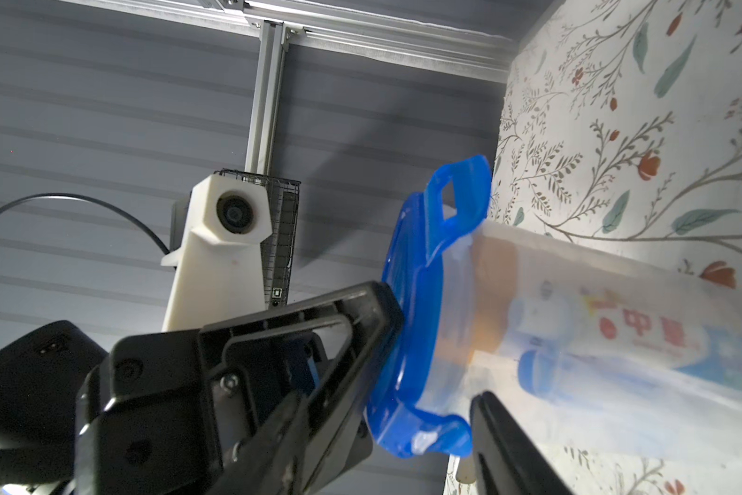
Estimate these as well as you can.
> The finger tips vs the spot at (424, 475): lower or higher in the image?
Higher.
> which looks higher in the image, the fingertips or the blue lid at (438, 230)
The blue lid at (438, 230).
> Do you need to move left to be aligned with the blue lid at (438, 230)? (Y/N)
N.
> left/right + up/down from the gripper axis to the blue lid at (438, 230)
1.2 cm to the right, then 4.6 cm up.
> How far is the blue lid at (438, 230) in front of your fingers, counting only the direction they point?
Roughly 2.1 cm.
